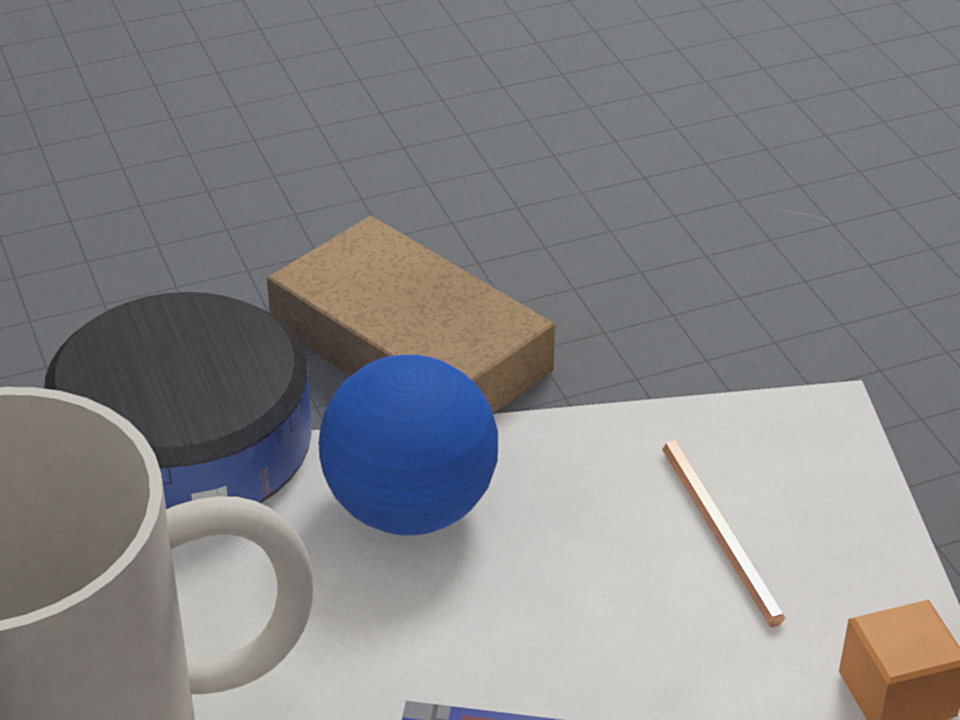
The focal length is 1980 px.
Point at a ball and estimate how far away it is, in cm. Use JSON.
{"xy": [408, 444], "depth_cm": 59.4}
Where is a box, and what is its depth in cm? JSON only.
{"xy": [409, 311], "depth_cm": 68.2}
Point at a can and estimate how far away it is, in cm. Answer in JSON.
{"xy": [198, 390], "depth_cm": 63.2}
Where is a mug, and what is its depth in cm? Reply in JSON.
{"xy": [132, 610], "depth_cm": 48.9}
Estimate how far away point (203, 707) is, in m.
0.579
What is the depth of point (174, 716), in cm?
53.0
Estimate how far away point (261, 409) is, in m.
0.625
